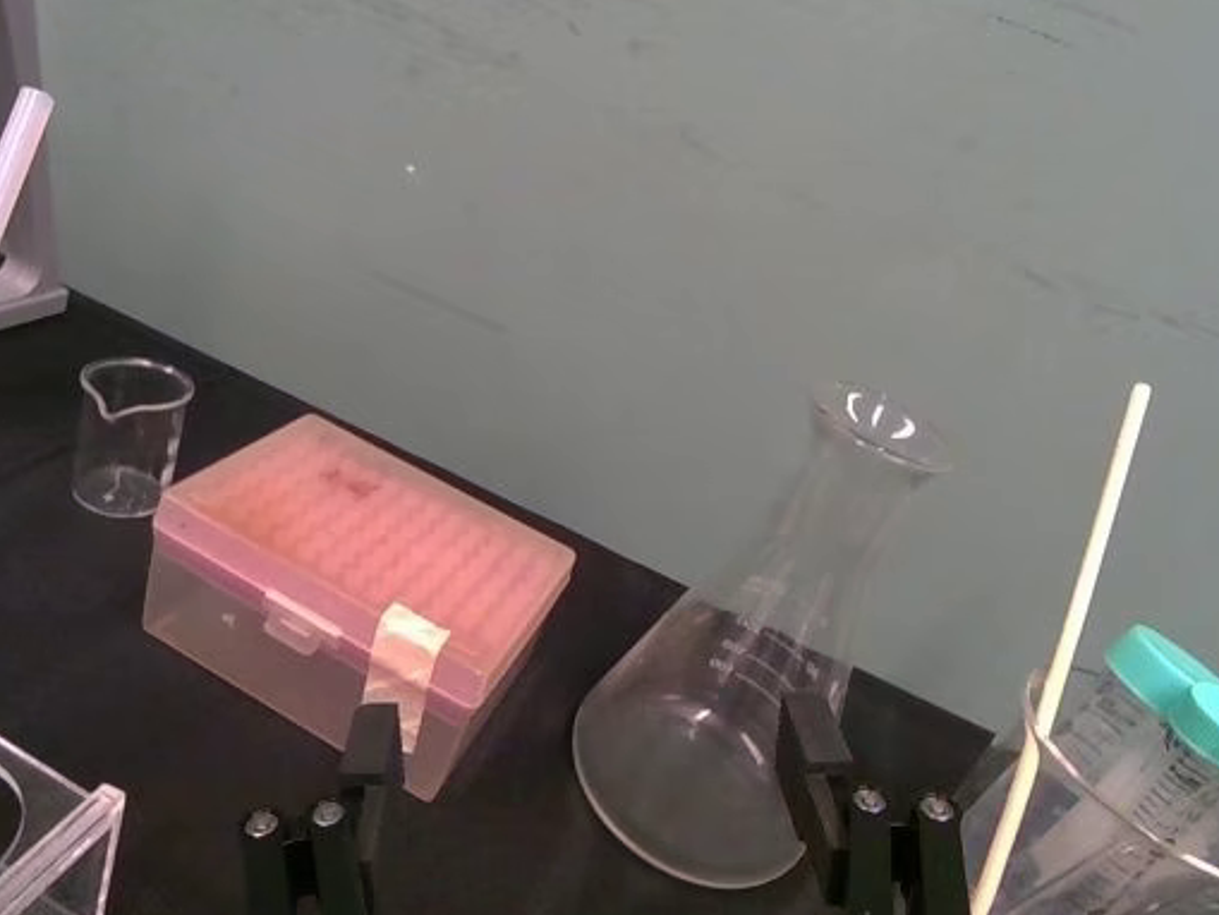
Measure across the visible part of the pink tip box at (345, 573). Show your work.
Real size ≈ 9.3 cm
Edge pixels: (270, 704), (408, 466)
Size in the image = √((408 - 270)² + (704 - 466)²) = 275 px
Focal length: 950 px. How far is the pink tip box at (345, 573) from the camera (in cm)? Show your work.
Depth = focal length × real size / size in the image = 950 × 9.3 / 275 = 32.1 cm
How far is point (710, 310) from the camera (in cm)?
65.2
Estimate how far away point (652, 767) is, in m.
0.286
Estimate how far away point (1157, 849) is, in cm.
23.5
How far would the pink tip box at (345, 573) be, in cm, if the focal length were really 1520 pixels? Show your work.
Depth = focal length × real size / size in the image = 1520 × 9.3 / 275 = 51.4 cm
